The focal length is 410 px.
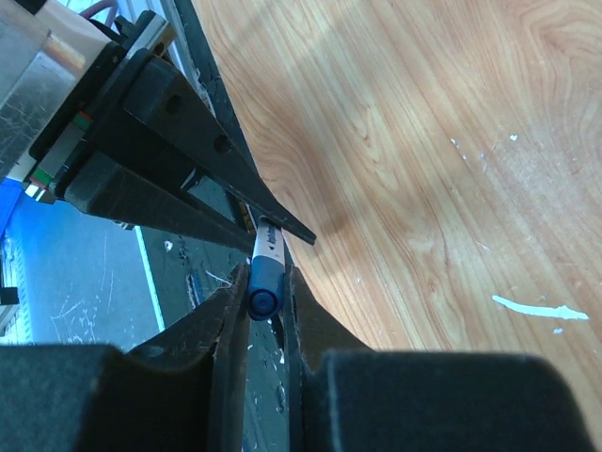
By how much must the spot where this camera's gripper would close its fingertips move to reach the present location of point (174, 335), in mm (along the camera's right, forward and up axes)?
(-14, -66, -4)

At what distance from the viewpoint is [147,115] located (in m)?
0.136

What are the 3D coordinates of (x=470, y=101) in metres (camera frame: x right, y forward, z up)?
(0.079, 0.191, 0.058)

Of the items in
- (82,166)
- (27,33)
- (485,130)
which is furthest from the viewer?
(485,130)

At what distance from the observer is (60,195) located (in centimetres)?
13.5

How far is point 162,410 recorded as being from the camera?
0.162 ft

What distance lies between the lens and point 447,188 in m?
0.196

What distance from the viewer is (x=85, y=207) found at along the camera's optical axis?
0.441 feet

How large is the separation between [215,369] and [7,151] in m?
0.070

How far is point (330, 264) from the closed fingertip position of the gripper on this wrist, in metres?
0.095

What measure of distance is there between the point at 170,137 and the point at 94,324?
36.7 centimetres

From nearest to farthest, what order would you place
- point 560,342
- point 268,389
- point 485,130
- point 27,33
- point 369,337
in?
1. point 27,33
2. point 560,342
3. point 485,130
4. point 369,337
5. point 268,389

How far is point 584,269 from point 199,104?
0.161 meters

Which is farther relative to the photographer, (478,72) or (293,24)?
(293,24)

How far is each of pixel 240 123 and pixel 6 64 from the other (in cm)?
21.8

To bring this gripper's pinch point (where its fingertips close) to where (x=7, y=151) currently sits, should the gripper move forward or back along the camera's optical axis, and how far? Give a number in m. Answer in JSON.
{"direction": "back", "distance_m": 0.060}

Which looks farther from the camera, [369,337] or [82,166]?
[369,337]

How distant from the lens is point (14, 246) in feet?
2.159

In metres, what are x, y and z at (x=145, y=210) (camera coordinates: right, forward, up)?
(-0.061, 0.156, 0.006)

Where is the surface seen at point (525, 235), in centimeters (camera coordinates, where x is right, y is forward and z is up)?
(9.4, 17.4, -0.4)

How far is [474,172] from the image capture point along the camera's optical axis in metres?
0.189

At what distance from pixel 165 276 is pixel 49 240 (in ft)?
1.004

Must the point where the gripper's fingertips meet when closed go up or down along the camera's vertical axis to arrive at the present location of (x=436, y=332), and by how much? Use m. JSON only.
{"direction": "down", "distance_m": 0.032}

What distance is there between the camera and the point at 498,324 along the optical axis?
179 mm

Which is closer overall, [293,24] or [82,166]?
[82,166]

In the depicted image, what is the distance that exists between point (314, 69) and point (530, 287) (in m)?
0.172

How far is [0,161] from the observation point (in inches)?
3.51
